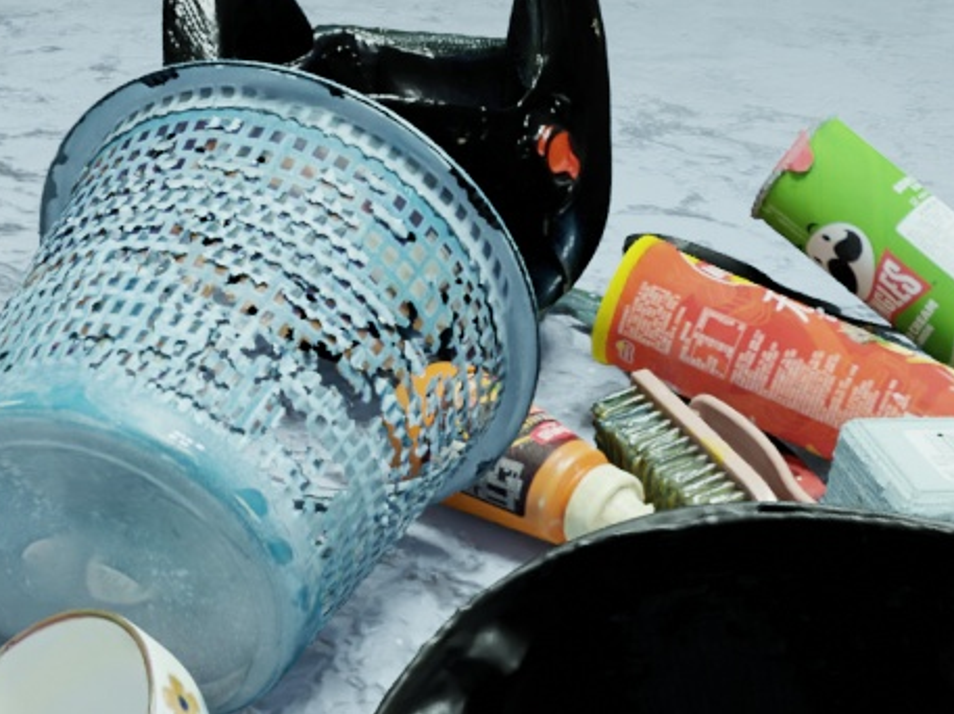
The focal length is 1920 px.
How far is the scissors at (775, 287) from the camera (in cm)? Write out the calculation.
Edge pixels: (623, 241), (916, 343)
True size across the line of sight ≈ 17.8 cm
Size in pixels = √((916 − 623)² + (343 − 241)²) = 310 px
Depth = focal length × true size / size in pixels = 1920 × 17.8 / 310 = 110.2 cm
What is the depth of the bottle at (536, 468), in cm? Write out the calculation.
Edge pixels: (527, 414), (652, 513)
True size across the line of sight ≈ 7.4 cm
Size in pixels = √((652 − 527)² + (513 − 414)²) = 159 px
Depth = focal length × true size / size in pixels = 1920 × 7.4 / 159 = 89.4 cm
